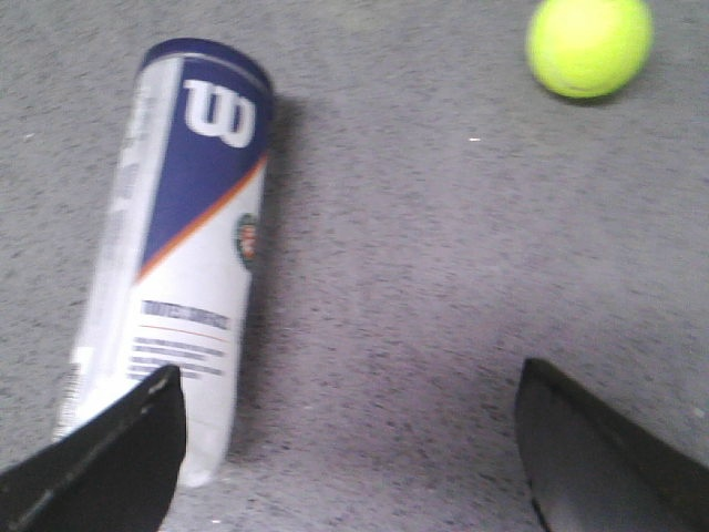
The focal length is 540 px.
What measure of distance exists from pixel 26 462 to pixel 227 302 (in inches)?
7.20

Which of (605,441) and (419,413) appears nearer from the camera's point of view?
(605,441)

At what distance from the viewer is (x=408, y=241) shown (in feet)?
1.057

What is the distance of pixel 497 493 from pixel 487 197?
0.164m

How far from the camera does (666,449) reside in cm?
8.0

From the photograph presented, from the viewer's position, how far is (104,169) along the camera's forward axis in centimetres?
34.8

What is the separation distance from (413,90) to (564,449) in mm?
305

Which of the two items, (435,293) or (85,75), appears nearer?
(435,293)

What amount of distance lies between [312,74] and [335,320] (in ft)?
0.565

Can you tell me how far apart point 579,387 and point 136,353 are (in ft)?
0.617

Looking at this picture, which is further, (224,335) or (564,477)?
(224,335)

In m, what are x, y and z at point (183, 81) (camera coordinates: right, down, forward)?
(-0.085, -0.087, 0.279)

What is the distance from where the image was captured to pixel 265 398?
0.292 meters

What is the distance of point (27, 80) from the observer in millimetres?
377

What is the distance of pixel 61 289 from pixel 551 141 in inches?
12.15

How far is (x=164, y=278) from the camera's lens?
243mm

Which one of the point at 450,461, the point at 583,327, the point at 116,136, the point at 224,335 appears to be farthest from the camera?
the point at 116,136

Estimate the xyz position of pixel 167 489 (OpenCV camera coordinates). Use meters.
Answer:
(-0.034, 0.044, 0.102)

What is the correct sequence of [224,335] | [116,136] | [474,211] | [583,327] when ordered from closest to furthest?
[224,335], [583,327], [474,211], [116,136]

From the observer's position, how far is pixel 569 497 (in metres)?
0.091

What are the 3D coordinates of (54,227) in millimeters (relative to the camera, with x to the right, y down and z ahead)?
(-180, -15, 334)

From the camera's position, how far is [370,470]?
0.907 feet

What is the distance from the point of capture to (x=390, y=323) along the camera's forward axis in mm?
304
